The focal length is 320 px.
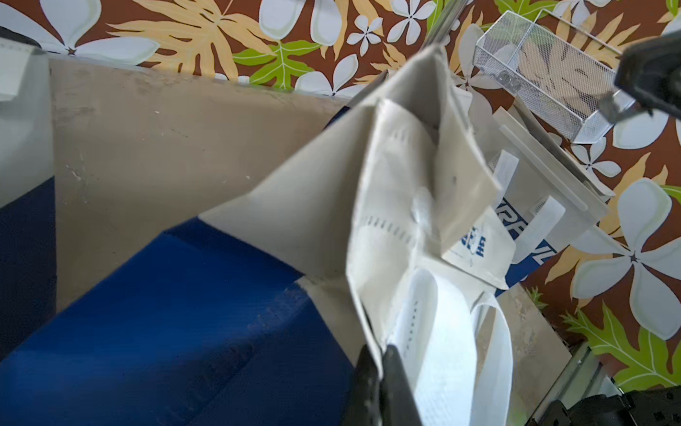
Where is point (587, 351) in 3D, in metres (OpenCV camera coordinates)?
(0.501, 0.264, 0.618)

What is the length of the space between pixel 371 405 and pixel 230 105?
617mm

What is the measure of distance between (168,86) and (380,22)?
472 mm

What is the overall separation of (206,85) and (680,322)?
36.56 inches

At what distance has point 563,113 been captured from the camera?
48.6 cm

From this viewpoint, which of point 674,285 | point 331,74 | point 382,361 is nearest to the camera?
point 382,361

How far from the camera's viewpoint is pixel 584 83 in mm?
563

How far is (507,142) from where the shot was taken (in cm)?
44.1

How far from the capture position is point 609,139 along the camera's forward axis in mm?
544

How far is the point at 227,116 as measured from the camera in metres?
0.590

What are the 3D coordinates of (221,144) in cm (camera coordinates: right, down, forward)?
(-18.6, -10.5, 54.0)

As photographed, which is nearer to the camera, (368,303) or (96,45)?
(368,303)

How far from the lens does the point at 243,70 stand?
68.4cm

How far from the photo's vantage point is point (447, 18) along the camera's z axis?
0.782 m

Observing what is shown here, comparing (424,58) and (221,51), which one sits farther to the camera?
(221,51)

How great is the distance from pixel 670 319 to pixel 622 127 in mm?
329

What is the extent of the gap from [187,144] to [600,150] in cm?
73.2

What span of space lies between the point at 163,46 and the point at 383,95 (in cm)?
64.1

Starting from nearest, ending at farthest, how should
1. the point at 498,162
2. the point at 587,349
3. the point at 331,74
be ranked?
the point at 498,162 < the point at 587,349 < the point at 331,74

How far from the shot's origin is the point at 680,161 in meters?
0.467

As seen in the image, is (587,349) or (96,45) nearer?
(96,45)

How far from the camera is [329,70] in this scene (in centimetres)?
77.5

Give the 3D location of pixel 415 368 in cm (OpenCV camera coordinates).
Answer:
(2.3, 4.3, 9.8)
